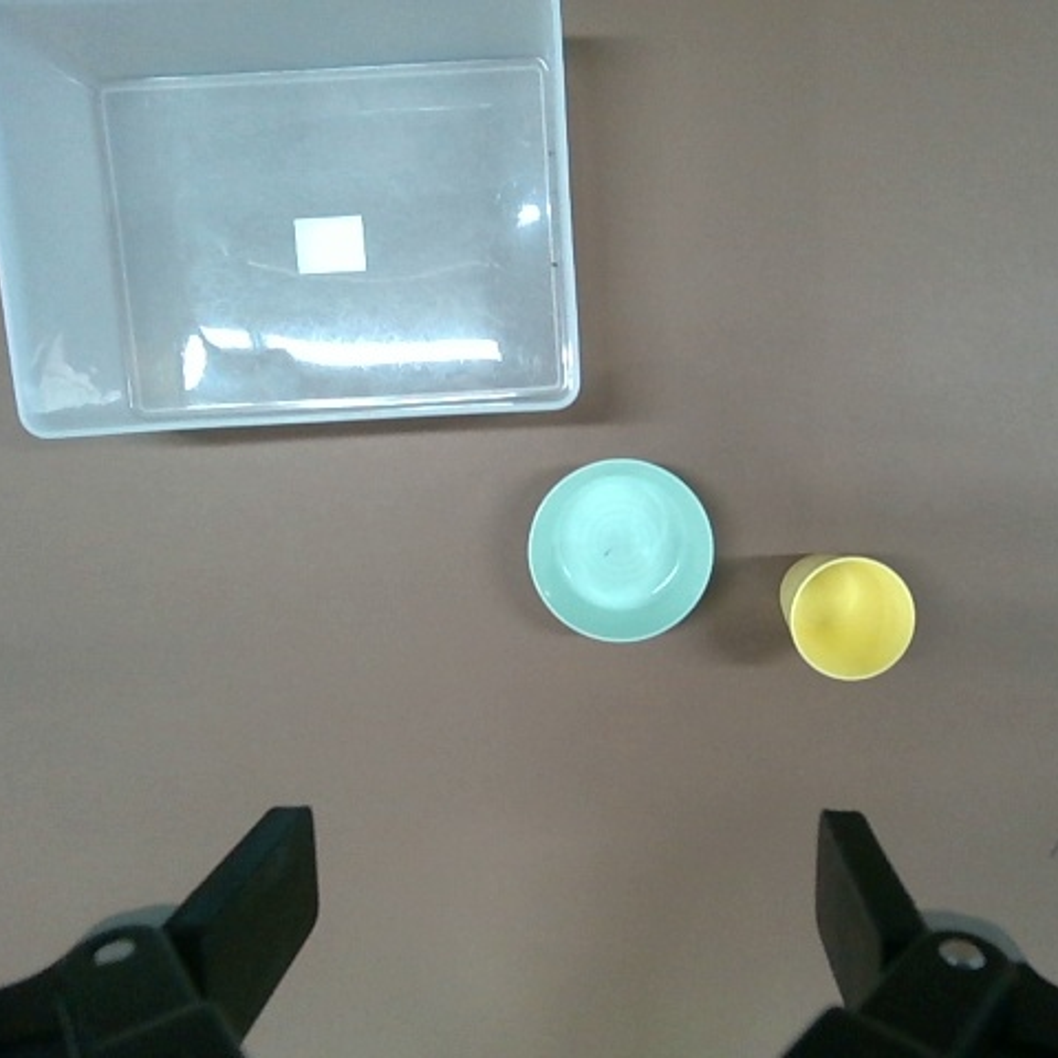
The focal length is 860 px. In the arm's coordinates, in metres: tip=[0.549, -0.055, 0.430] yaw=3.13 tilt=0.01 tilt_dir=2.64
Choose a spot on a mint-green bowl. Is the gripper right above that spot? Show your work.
Mint-green bowl: at (620, 534)
Where the gripper would land: (598, 569)
Error right in the image ≈ 0.016 m
Error up in the image ≈ 0.024 m
Image right, in the arm's axes = (cos(yaw), sin(yaw)) = (cos(3.13), sin(3.13)) = (-1.000, 0.012)
Image up, in the arm's axes = (-sin(yaw), cos(yaw)) = (-0.012, -1.000)
Move = error right * image right + error up * image up = 0.016 * (-1.000, 0.012) + 0.024 * (-0.012, -1.000) = (-0.016, -0.024) m
New position = tip + move = (0.549, -0.055) + (-0.016, -0.024) = (0.533, -0.079) m
Length of the move = sqrt((-0.016)^2 + (-0.024)^2) = 0.029 m
Lined up (within 0.02 m)? 0.029 >= 0.02, so no
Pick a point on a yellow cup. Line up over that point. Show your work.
Yellow cup: at (849, 611)
Where the gripper would land: (598, 569)
Error right in the image ≈ 0.169 m
Error up in the image ≈ -0.030 m
Image right, in the arm's axes = (cos(yaw), sin(yaw)) = (cos(3.13), sin(3.13)) = (-1.000, 0.012)
Image up, in the arm's axes = (-sin(yaw), cos(yaw)) = (-0.012, -1.000)
Move = error right * image right + error up * image up = 0.169 * (-1.000, 0.012) + (-0.030) * (-0.012, -1.000) = (-0.169, 0.032) m
New position = tip + move = (0.549, -0.055) + (-0.169, 0.032) = (0.380, -0.023) m
Length of the move = sqrt((-0.169)^2 + 0.032^2) = 0.172 m
Lined up before the move (within 0.02 m)? 0.172 >= 0.02, so no
